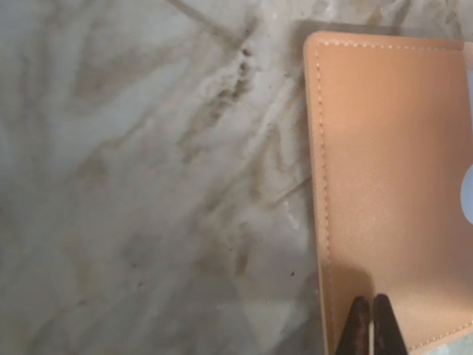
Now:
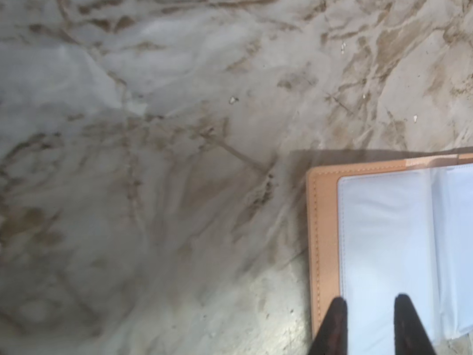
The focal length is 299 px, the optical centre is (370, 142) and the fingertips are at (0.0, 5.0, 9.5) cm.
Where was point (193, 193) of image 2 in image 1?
[99, 68]
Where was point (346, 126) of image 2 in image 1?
out of view
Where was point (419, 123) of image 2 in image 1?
out of view
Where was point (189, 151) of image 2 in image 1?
out of view
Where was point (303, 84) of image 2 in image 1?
out of view
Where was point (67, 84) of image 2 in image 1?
out of view
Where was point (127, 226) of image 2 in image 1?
out of view
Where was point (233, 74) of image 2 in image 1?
out of view
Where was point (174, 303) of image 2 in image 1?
[78, 263]
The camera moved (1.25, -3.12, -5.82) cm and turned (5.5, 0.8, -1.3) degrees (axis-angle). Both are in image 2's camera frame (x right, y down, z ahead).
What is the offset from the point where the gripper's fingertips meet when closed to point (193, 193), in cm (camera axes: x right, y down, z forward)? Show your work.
Same point in image 1: (99, 68)
Lens distortion: small
With the camera's turn undone = (99, 68) rotated by (-5.5, -0.8, 1.3) degrees = (98, 91)
Parallax in y = 91 − 193 = -102 px
Pixels from centre = 91 − 142 = -51 px
Depth = (focal length × move down − pixels from centre × move ahead) / parallax = (299 × (-3.12) − (-51) × (-5.82)) / (-102) = (-932.88 − 296.82) / (-102) = -1229.7 / (-102) = 12.1 cm
Right of the camera ≈ -7.2 cm
Down from the camera ≈ 1.9 cm
From the fingertips = (right, down, depth) − fingertips = (-7.2, 1.9, 12.1) − (0.0, 5.0, 9.5) = (-7.2, -3.1, 2.6) cm
Would the fingertips close on that exact spot? no
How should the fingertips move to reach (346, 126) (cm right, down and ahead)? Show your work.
Same point in image 1: out of view, so can't triangulate
Depth by eye ≈ 16.1 cm
Right of the camera = (x − centre x) × depth / focal length = (346 − 370) × 16.1 / 299 = -1.3 cm
Down from the camera = (y − centre y) × depth / focal length = (126 − 142) × 16.1 / 299 = -0.9 cm
From the fingertips = (right, down, depth) − fingertips = (-1.3, -0.9, 16.1) − (0.0, 5.0, 9.5) = (-1.3, -5.9, 6.6) cm
Would the fingertips close on that exact spot? no
